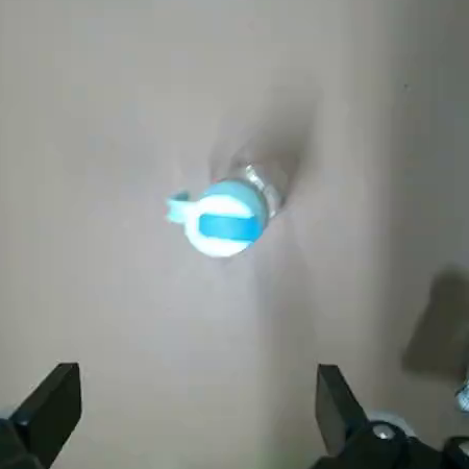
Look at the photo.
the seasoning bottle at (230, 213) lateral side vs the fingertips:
Right.
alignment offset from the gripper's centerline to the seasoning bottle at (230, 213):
Right: 1.2 centimetres, then up: 5.0 centimetres.
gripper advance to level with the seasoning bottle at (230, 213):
19.2 centimetres.
